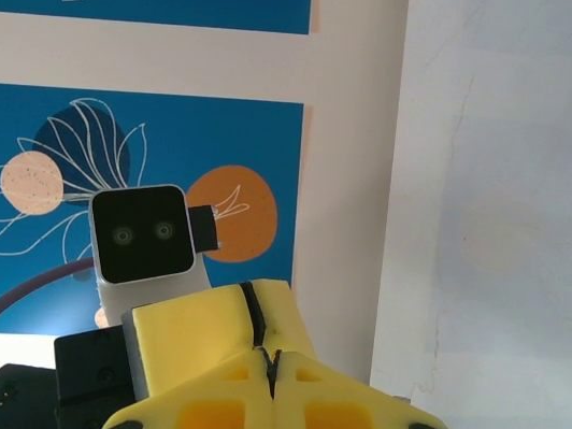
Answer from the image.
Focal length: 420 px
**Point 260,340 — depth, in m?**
I'd estimate 0.105 m.

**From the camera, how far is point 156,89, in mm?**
Estimated at 660 mm.

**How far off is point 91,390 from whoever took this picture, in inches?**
I'd estimate 5.9 in.

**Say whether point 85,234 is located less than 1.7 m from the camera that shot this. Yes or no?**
Yes

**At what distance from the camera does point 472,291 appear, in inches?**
Close to 15.5 in.

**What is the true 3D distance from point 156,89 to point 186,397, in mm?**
About 660 mm, straight-line.

